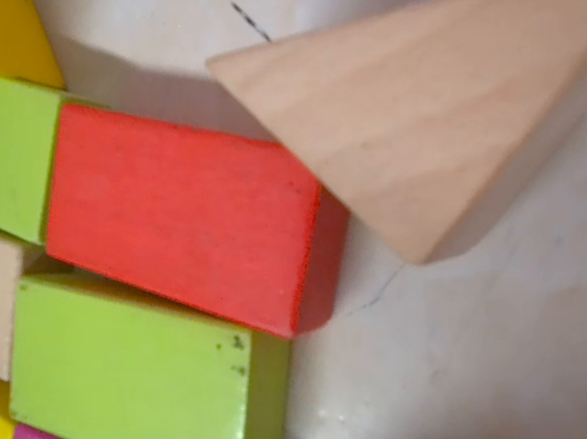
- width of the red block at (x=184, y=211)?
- 2.9 cm.
